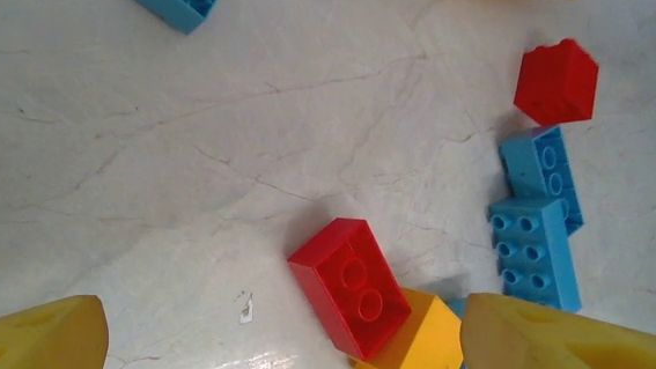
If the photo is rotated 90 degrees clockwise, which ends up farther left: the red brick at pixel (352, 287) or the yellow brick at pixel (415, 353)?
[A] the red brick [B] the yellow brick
B
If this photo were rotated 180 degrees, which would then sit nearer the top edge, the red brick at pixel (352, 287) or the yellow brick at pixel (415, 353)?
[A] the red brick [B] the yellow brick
B
